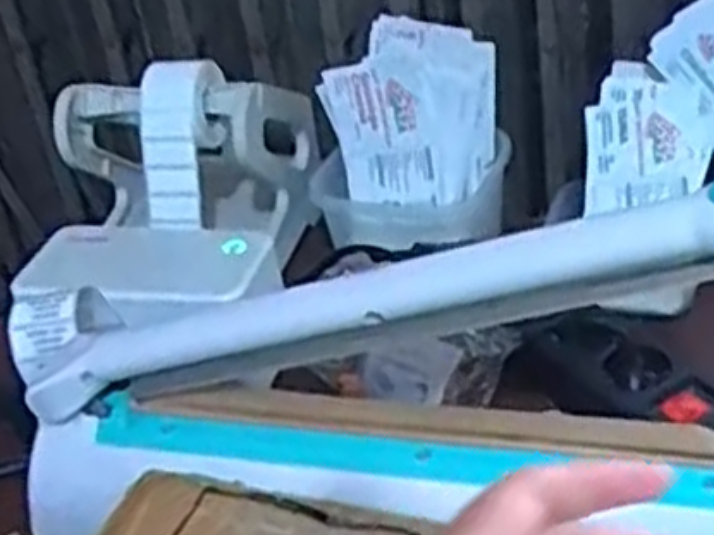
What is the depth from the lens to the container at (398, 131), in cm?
76.0
